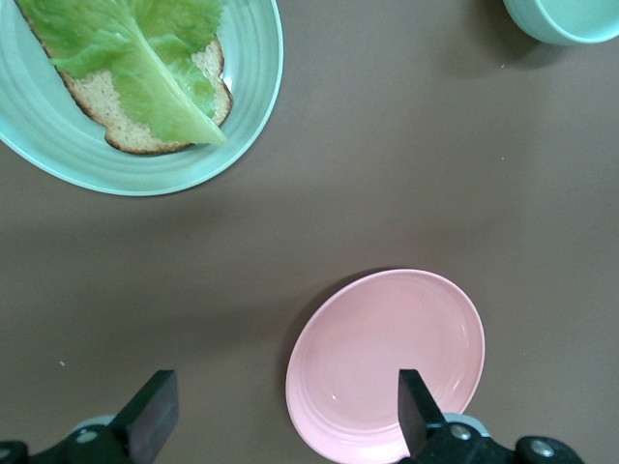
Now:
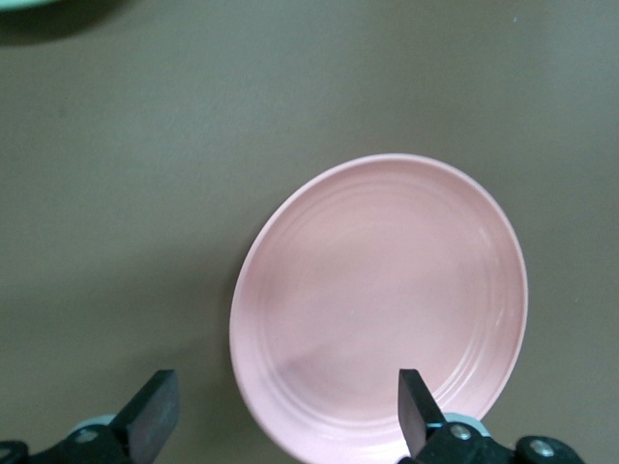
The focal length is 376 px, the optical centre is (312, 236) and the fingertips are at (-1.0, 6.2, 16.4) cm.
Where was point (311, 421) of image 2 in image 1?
[332, 431]
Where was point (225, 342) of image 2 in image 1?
[280, 381]
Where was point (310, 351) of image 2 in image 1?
[334, 386]
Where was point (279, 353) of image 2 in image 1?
[313, 388]
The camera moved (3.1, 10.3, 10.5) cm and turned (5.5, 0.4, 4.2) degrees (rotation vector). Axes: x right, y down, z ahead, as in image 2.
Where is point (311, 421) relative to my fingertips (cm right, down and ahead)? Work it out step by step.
Same point in image 1: (332, 431)
Lens distortion: small
Without the rotation = (332, 431) rotated by (-5.5, -0.4, -4.2) degrees = (347, 477)
Disparity in y = 477 - 421 = 56 px
Pixels from centre = 477 - 236 = 241 px
Depth = (focal length * move down - pixels from centre * move ahead) / disparity = (376 * 10.3 - 241 * 10.5) / 56 = (3872.8 - 2530.5) / 56 = 1342.3 / 56 = 24.0 cm
Right of the camera: about 0.0 cm
Down from the camera: about 11.9 cm
Offset = (right, down, depth) - fingertips = (0.0, 11.9, 24.0) - (-1.0, 6.2, 16.4) = (1.0, 5.7, 7.6) cm
Between the fingers? no
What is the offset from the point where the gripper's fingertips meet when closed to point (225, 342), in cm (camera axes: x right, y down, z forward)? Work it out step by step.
Same point in image 1: (280, 381)
Lens distortion: small
Without the rotation = (280, 381) rotated by (-5.5, -0.4, -4.2) degrees = (288, 426)
Disparity in y = 426 - 342 = 84 px
Pixels from centre = 426 - 236 = 190 px
Depth = (focal length * move down - pixels from centre * move ahead) / disparity = (376 * 10.3 - 190 * 10.5) / 84 = (3872.8 - 1995) / 84 = 1877.8 / 84 = 22.4 cm
Right of the camera = (x - centre x) * depth / focal length = (225 - 312) * 22.4 / 376 = -5.2 cm
Down from the camera = (y - centre y) * depth / focal length = (342 - 236) * 22.4 / 376 = 6.3 cm
Offset = (right, down, depth) - fingertips = (-5.2, 6.3, 22.4) - (-1.0, 6.2, 16.4) = (-4.2, 0.1, 6.0) cm
Between the fingers? no
